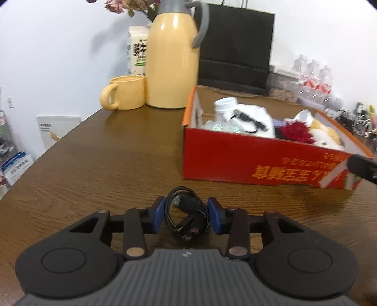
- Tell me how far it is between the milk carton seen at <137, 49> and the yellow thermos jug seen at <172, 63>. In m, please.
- 0.155 m
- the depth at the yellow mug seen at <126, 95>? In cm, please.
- About 39.9 cm from the camera.
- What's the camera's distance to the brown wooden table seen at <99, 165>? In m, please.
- The depth is 0.233 m.
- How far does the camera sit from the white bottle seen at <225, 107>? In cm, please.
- Maybe 28.2 cm.
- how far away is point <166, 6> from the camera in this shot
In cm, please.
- Roughly 31.0 cm.
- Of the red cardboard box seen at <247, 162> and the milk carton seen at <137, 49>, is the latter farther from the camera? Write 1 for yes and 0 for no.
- 1
